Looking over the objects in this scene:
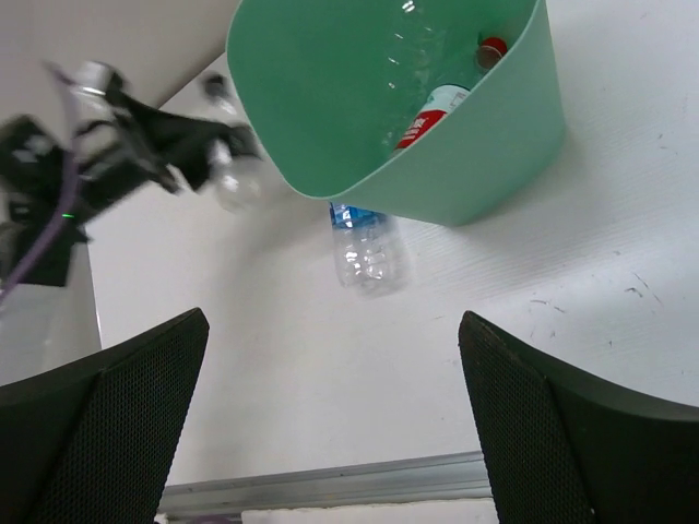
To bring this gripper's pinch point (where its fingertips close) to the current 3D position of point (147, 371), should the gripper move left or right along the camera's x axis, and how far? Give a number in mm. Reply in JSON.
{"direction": "left", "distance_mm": 45}

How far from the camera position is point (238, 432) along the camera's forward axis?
687 mm

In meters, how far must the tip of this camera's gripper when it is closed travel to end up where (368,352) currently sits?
0.427

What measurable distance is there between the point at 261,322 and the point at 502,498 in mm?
590

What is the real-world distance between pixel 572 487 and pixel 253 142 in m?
0.493

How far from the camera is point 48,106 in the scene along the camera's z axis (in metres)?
0.756

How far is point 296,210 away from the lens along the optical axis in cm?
63.9

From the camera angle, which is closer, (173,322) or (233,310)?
(173,322)

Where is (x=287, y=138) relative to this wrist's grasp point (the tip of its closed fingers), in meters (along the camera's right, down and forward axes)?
(-0.046, -0.126, 0.210)

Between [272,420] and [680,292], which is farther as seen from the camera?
[272,420]

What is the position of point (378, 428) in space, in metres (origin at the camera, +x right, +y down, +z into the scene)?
(0.037, 0.207, 0.552)

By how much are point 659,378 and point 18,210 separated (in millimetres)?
637

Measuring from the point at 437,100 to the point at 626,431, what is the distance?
0.405m

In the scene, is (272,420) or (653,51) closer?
(653,51)

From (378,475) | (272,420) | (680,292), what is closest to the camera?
(680,292)

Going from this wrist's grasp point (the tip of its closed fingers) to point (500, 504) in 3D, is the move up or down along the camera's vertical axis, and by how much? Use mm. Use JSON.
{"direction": "down", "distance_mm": 44}

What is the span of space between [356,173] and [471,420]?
0.308m

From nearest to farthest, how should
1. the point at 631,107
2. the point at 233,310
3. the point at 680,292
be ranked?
1. the point at 680,292
2. the point at 631,107
3. the point at 233,310

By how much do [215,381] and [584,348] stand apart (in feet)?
1.834

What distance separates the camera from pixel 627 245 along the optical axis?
412 millimetres

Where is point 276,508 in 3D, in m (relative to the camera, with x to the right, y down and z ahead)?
(-0.110, 0.362, 0.641)

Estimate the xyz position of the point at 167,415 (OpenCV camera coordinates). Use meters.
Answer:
(-0.051, 0.041, 0.119)

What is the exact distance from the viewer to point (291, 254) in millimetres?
642

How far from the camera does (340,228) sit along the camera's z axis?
0.553 m

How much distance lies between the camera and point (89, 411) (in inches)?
3.30

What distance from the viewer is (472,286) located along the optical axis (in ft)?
1.618

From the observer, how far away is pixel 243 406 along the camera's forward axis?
0.683 m
